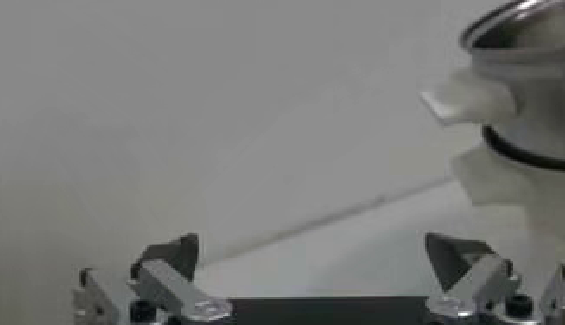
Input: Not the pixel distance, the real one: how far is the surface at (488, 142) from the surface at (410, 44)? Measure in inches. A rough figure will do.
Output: 13 in
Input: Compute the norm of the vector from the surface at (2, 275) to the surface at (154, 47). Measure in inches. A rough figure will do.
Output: 15 in
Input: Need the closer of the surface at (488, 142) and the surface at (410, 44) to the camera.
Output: the surface at (488, 142)
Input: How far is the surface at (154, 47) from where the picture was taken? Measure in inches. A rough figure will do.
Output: 27 in
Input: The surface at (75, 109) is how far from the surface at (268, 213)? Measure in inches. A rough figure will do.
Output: 11 in
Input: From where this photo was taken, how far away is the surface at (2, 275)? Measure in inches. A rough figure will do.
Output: 31 in
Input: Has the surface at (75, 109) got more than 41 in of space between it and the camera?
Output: no
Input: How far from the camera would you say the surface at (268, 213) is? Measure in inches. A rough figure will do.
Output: 30 in
